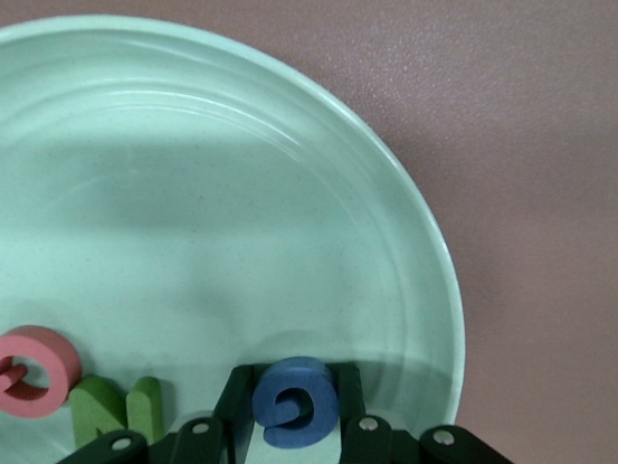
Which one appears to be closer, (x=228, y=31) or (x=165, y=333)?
(x=228, y=31)

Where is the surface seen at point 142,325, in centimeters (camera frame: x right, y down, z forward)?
(-5.8, 3.3, 15.3)

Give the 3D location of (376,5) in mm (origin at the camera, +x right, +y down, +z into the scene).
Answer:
(20, -69, 130)

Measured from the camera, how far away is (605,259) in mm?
146

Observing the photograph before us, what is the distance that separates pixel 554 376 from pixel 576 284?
0.036 metres

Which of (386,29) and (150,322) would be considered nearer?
(386,29)

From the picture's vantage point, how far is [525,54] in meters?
0.132

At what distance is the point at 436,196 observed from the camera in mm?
143

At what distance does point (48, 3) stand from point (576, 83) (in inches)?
6.50

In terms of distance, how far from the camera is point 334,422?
14.8 centimetres

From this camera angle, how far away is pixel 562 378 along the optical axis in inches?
6.16

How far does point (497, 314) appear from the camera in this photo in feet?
0.497

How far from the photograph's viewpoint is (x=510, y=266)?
0.484ft

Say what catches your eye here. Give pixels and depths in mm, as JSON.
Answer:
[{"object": "mint green plate", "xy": [243, 186], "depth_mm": 140}, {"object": "pink letter", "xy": [25, 371], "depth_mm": 158}, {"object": "blue curled letter", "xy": [292, 400], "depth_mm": 150}]

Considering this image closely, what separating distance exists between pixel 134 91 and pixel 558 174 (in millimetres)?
137

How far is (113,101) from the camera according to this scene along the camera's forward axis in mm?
133

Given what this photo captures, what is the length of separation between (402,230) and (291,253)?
0.039 m

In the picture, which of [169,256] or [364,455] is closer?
[364,455]
